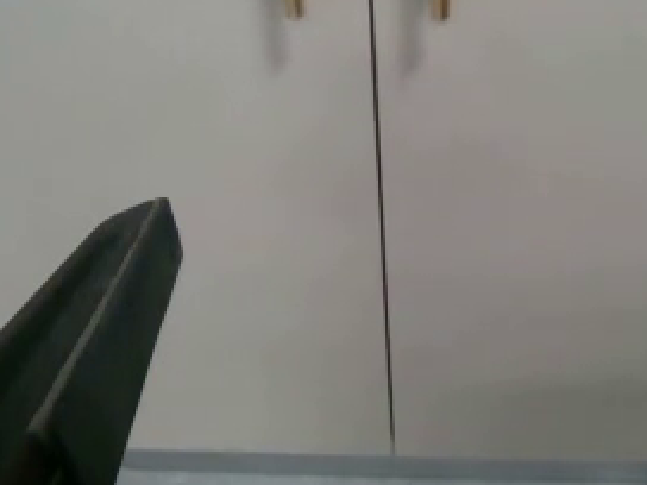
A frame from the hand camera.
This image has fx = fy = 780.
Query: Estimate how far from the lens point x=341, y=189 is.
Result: 50.1 cm
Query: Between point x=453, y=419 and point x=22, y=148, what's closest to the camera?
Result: point x=22, y=148
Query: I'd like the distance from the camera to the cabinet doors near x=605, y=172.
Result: 47.5 cm
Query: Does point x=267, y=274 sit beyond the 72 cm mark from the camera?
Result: no
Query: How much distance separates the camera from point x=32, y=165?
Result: 51.1 cm
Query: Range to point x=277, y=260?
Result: 54.6 cm
